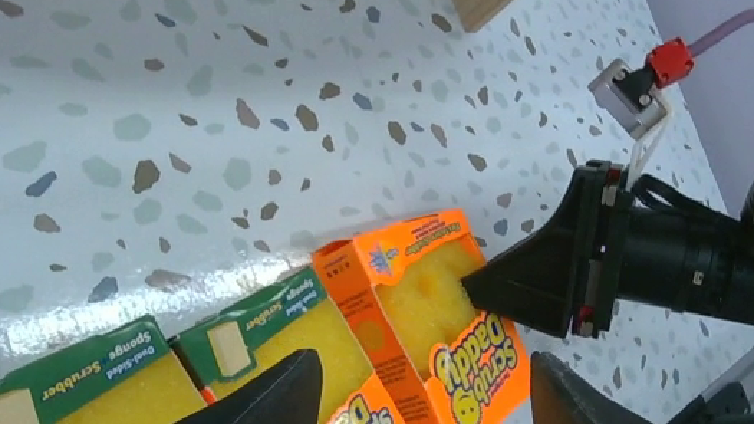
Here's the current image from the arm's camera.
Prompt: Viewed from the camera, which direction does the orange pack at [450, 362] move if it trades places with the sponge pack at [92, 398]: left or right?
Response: left

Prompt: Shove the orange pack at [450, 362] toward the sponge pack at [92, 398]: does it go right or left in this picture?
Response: left

